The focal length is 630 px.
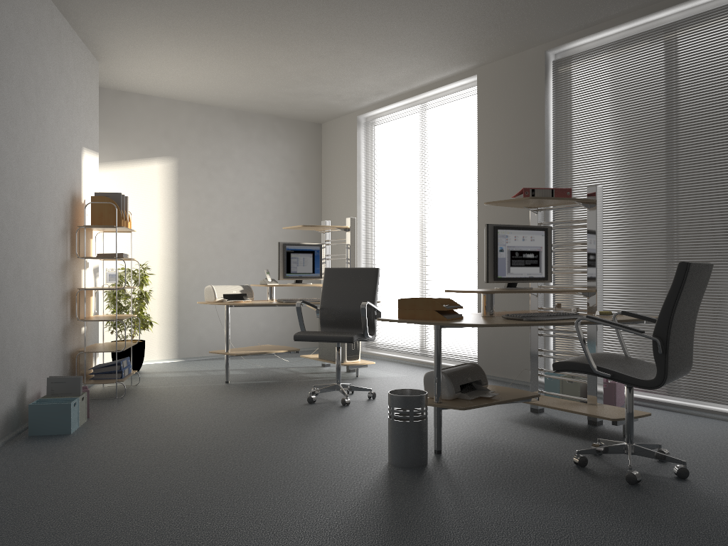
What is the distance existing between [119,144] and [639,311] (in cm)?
544

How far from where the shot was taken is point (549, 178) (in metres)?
5.51

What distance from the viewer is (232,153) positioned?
300 inches

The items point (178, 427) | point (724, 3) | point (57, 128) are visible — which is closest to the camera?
point (178, 427)

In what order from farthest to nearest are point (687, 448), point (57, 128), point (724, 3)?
point (57, 128) → point (724, 3) → point (687, 448)

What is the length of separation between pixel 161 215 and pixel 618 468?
5540 millimetres

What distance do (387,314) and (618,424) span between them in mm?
3817

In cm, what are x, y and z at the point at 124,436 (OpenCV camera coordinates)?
(-147, 100, 386)

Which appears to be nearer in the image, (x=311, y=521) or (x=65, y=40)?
(x=311, y=521)

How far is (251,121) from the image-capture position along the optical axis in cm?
777

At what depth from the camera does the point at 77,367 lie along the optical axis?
5.26 m

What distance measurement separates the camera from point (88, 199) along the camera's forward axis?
560cm

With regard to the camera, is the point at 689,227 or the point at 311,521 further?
the point at 689,227

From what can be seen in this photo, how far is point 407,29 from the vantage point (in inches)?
203

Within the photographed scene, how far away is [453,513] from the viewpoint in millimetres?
2604

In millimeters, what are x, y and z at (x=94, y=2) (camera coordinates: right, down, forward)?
(-1983, -1988, 4634)

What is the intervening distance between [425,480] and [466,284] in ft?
12.0

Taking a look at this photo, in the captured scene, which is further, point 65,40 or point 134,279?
point 134,279

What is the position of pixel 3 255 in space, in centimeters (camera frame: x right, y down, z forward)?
(-214, -10, 373)

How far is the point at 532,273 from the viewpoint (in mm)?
4121

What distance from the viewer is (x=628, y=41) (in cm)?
492

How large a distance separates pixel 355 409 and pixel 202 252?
3.56 metres

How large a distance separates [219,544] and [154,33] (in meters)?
4.34
